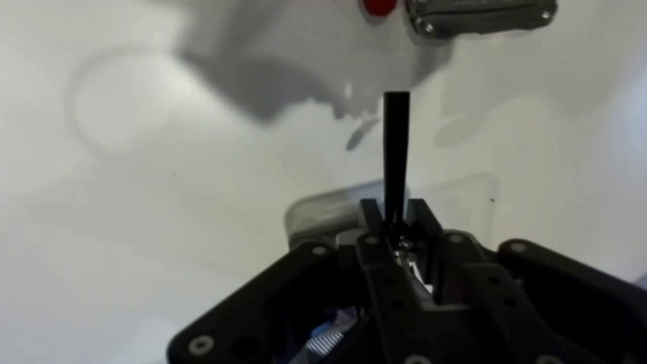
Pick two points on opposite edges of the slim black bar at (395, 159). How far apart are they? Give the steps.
Actual size ≈ 5.6 cm
Edges: (395, 224), (397, 91)
Size in pixels = √((397 - 395)² + (224 - 91)²) = 133 px
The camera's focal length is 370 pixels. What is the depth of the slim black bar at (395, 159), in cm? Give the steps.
Distance = focal length · actual size / size in pixels = 370 · 5.6 / 133 = 15.6 cm
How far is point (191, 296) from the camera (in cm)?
31.0
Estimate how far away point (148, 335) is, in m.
0.322
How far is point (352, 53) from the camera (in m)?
0.244
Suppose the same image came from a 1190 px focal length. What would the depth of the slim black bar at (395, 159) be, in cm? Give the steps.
Distance = focal length · actual size / size in pixels = 1190 · 5.6 / 133 = 50.1 cm
